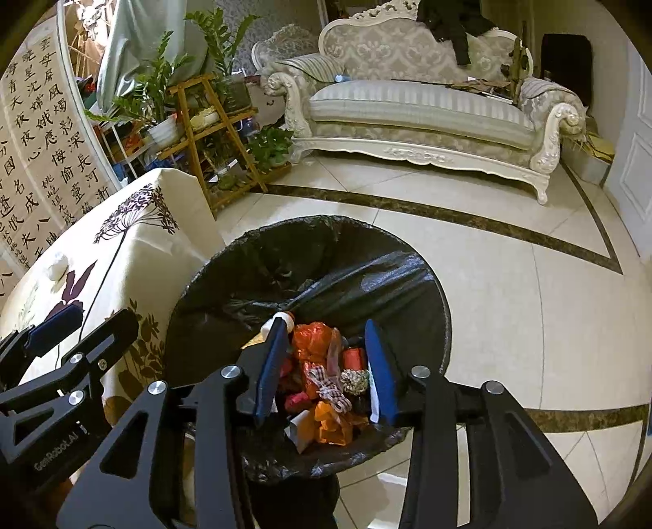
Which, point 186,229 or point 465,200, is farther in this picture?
point 465,200

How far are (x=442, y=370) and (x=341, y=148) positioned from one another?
1450mm

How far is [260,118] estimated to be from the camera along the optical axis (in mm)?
2069

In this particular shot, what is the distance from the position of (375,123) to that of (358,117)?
100mm

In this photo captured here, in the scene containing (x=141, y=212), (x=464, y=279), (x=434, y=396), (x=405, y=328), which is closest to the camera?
(x=434, y=396)

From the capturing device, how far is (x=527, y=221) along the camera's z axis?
38.17 inches

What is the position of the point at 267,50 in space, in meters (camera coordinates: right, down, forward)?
(-0.684, -2.448, 2.063)

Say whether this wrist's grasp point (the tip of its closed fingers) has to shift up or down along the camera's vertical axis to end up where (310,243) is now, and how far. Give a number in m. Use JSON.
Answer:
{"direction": "up", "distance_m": 0.061}

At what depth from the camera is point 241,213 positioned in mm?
1288

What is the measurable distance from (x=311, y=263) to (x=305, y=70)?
138.9 centimetres

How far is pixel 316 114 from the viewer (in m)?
1.253

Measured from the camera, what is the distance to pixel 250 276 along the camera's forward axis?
0.313 metres

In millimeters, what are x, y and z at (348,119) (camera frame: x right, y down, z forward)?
(118, -781, 1207)

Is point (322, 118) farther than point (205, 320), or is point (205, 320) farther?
point (322, 118)

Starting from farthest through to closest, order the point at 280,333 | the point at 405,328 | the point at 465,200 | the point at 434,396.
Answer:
the point at 465,200, the point at 405,328, the point at 280,333, the point at 434,396

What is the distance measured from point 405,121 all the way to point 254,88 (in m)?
1.438

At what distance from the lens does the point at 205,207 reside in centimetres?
47.2

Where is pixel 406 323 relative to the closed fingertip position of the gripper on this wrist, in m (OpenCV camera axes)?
(0.072, 0.020, 0.091)

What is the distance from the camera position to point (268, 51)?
2075mm

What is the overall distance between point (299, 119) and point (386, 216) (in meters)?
0.809

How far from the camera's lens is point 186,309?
0.791 feet

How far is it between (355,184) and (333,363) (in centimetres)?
120.8

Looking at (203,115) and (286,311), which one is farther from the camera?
(203,115)

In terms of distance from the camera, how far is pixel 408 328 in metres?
0.216

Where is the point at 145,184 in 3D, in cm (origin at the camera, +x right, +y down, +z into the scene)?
(-28.5, -12.4, 30.7)

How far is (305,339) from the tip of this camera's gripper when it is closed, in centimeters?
13.0

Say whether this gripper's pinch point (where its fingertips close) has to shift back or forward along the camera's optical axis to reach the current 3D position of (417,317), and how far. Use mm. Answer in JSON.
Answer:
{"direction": "forward", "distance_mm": 82}
